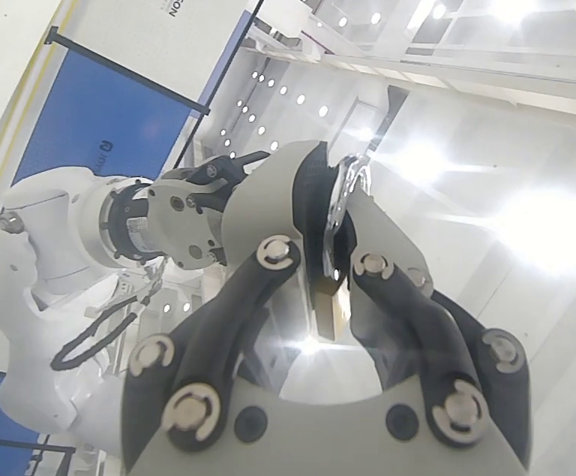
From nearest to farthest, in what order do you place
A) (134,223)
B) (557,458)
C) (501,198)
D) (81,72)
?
(134,223) → (81,72) → (557,458) → (501,198)

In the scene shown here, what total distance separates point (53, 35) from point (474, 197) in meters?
4.80

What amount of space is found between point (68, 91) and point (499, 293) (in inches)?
188.53

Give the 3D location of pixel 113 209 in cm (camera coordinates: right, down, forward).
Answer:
(-13.5, -2.3, 29.5)

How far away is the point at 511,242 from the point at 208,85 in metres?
3.85

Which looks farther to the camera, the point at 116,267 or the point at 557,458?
the point at 557,458

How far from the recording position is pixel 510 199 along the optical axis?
4.22 m

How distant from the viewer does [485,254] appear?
4.34 metres

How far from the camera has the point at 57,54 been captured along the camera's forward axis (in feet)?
8.70

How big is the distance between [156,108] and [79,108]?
1.855 ft

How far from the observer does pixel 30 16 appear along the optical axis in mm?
452

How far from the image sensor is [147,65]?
2756 millimetres

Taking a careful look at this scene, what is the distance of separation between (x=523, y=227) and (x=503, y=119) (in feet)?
5.26

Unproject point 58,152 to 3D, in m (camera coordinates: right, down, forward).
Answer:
(-1.833, -0.687, 2.999)

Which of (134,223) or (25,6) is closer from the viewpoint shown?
(134,223)

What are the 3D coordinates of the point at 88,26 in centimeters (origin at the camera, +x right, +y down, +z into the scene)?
(-148.7, -154.5, 258.4)

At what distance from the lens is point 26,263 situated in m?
0.33

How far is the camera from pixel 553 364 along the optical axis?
359.6 centimetres

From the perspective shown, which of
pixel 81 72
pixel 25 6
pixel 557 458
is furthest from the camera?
pixel 557 458

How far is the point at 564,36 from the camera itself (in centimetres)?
354.5

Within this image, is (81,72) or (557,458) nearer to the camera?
(81,72)

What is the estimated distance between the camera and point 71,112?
286.2cm

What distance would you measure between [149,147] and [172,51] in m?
0.81
